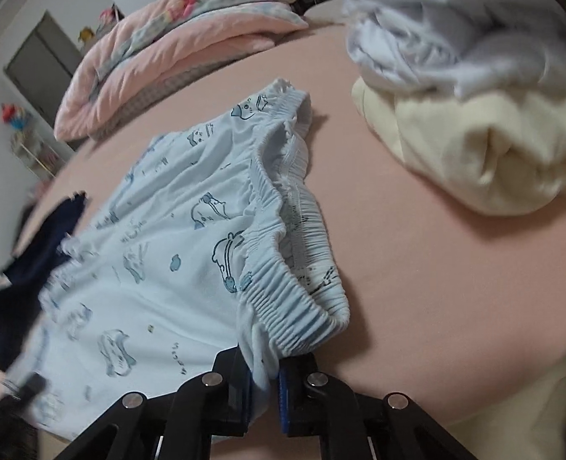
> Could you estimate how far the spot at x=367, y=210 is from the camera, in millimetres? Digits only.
158
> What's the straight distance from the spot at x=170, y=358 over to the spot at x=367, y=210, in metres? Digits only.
0.150
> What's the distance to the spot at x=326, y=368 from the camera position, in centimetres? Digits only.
11.0
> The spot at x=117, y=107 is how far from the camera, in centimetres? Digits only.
69.8
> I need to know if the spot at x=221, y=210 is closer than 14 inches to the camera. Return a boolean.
True
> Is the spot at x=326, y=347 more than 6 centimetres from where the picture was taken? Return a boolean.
True
